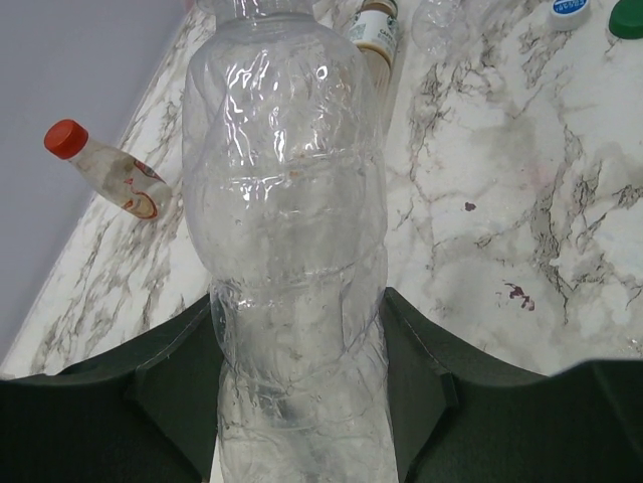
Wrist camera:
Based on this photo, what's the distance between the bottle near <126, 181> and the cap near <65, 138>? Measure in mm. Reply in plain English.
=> A string stretched from the bottle near <126, 181> to the cap near <65, 138> would measure 85 millimetres.
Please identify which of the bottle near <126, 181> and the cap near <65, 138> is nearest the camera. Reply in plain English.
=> Comparing how far the bottle near <126, 181> and the cap near <65, 138> are from the camera, the nearer is the cap.
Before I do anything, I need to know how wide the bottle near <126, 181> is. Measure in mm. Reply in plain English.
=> The real-world width of the bottle near <126, 181> is close to 54 millimetres.
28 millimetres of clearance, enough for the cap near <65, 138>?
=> no
